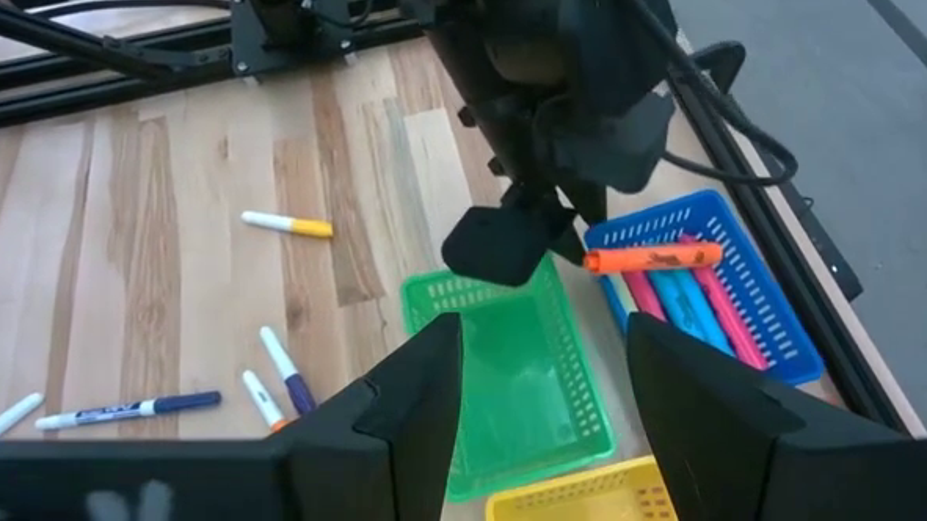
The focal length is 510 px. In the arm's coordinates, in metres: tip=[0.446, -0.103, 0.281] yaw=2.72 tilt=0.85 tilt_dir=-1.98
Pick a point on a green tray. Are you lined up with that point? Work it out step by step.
Green tray: pixel (518, 380)
Going straight down, the gripper lands at: (512, 454)
Error right in the image ~ 0.004 m
Error up in the image ~ 0.054 m
Image right, in the arm's axes = (cos(yaw), sin(yaw)) = (cos(2.72), sin(2.72)) = (-0.912, 0.409)
Image up, in the arm's axes = (-sin(yaw), cos(yaw)) = (-0.409, -0.912)
Move = error right * image right + error up * image up = 0.004 * (-0.912, 0.409) + 0.054 * (-0.409, -0.912) = (-0.026, -0.048) m
New position = tip + move = (0.446, -0.103) + (-0.026, -0.048) = (0.420, -0.151) m
Length of the move = sqrt((-0.026)**2 + (-0.048)**2) = 0.055 m
Lined up (within 0.02 m)? 0.055 >= 0.02, so no
